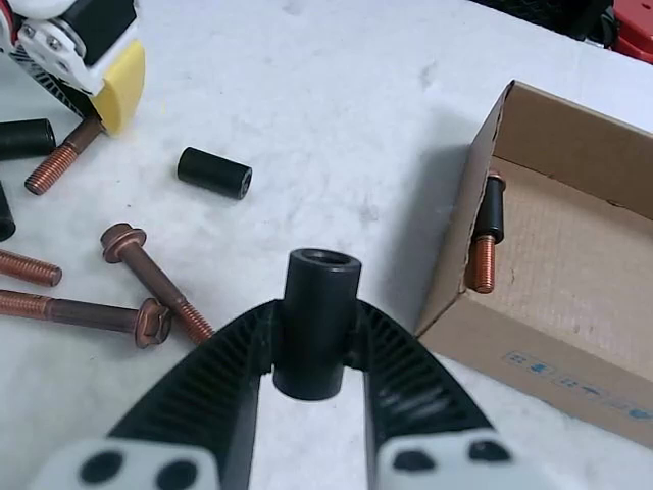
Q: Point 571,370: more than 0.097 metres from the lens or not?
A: Yes
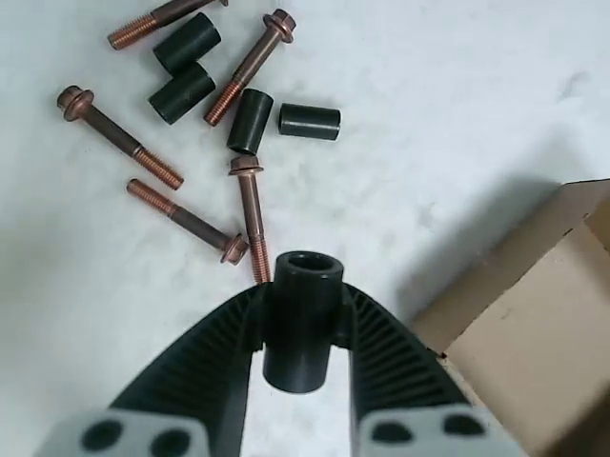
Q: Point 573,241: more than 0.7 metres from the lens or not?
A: No
